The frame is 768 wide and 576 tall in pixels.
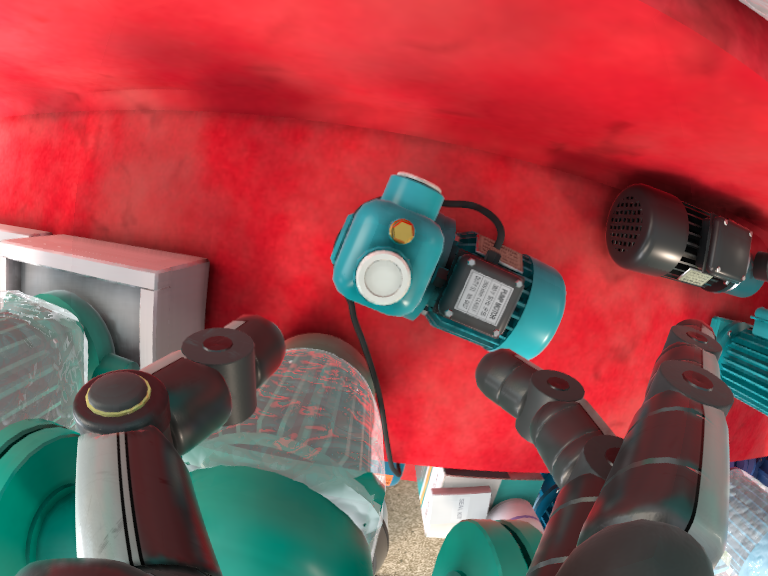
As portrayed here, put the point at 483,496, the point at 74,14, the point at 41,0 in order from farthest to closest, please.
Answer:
1. the point at 483,496
2. the point at 74,14
3. the point at 41,0

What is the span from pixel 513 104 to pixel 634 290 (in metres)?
0.379

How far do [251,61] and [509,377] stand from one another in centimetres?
38.0

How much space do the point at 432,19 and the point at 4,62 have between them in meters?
0.513

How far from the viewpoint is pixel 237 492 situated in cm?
19.1

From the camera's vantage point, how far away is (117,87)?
440mm

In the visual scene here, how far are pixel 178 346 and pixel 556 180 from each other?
1.840 feet

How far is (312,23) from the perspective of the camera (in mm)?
257

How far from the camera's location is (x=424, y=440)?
57.8 centimetres

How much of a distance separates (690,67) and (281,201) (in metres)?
0.483

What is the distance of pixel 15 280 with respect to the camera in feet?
1.299

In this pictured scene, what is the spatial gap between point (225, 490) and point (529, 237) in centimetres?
48.5

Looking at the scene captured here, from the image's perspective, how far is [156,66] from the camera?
1.168 ft

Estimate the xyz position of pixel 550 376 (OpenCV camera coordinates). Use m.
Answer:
(0.061, 0.033, 0.136)

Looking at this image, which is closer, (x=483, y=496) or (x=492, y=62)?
(x=492, y=62)

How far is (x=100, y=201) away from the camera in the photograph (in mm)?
511

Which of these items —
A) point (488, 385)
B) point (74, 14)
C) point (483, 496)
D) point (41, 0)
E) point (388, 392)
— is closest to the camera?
point (488, 385)

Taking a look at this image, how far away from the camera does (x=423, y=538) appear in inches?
54.88

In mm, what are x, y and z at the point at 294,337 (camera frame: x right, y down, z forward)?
(-120, 66, 521)

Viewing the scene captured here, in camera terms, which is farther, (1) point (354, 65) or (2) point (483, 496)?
(2) point (483, 496)

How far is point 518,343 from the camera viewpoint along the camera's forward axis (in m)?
0.425

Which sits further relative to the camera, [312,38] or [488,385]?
[312,38]

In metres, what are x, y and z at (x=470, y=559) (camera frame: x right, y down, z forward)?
(0.053, 0.167, 0.202)
